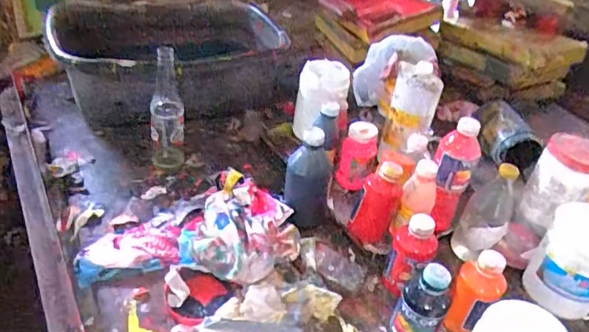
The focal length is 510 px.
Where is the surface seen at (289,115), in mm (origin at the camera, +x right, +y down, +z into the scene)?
(-10, -106, 1082)

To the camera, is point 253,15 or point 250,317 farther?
point 253,15

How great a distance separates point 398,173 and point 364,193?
0.062 m

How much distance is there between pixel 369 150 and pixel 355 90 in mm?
323

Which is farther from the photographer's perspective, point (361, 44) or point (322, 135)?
point (361, 44)

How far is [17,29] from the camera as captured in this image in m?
1.991

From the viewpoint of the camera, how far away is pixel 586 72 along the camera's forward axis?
1.905 meters

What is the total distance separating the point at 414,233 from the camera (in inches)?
27.35

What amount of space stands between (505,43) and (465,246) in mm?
683

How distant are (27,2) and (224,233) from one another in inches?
62.49

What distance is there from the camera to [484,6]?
148.5 cm

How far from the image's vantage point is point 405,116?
93.7 centimetres

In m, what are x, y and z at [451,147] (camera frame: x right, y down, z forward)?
(0.244, -0.028, 0.788)

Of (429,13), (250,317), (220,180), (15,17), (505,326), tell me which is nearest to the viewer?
(505,326)

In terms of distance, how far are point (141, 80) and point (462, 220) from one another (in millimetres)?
607

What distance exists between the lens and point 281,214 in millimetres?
796

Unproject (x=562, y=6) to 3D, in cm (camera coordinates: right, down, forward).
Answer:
(74.0, -43.9, 141.0)

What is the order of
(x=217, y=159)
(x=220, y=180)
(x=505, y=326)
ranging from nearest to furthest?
(x=505, y=326) < (x=220, y=180) < (x=217, y=159)

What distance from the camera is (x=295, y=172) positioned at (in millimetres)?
797

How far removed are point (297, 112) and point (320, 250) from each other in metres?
0.340

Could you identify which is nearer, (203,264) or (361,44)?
(203,264)

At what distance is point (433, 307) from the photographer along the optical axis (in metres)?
0.621

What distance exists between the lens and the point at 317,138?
0.752 m
